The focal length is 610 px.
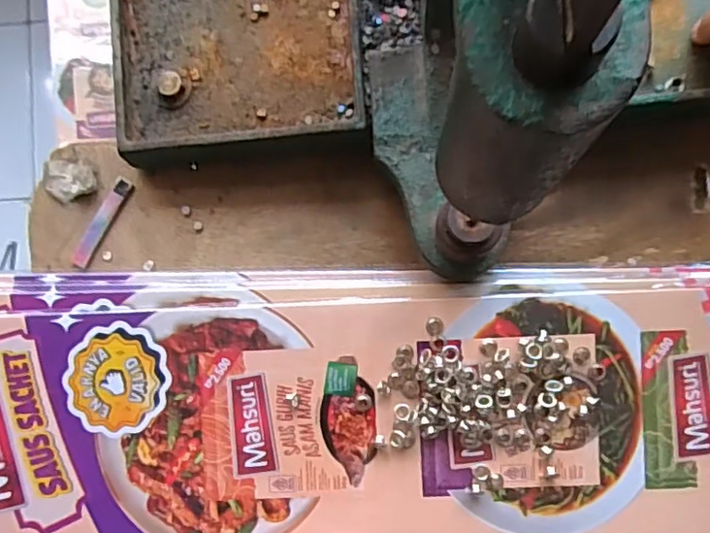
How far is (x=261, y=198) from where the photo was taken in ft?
1.155

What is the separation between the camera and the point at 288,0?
35.5 centimetres

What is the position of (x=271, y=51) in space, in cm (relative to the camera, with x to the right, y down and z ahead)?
(-4.5, -11.1, 35.0)

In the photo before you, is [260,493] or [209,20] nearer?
[260,493]

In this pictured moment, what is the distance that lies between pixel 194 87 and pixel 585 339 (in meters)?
0.245

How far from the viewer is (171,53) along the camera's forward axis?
1.161ft

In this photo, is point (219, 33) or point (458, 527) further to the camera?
point (219, 33)

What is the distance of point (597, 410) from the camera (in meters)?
0.299

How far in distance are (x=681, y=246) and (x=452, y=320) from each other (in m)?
0.134

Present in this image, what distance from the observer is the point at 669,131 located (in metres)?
0.338

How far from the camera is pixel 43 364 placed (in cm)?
31.0

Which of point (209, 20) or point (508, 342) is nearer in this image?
point (508, 342)

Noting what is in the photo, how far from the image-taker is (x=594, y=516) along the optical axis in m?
0.292

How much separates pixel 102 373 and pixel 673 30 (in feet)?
1.126

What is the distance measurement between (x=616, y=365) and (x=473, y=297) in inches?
3.12

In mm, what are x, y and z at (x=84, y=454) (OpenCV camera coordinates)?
(-141, 99, 306)

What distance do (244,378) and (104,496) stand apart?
96 mm

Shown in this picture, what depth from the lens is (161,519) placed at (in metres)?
0.298

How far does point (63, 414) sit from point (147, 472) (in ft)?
0.175

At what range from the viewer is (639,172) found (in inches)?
13.45

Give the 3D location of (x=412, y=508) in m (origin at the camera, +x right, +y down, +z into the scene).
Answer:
(0.030, 0.125, 0.296)
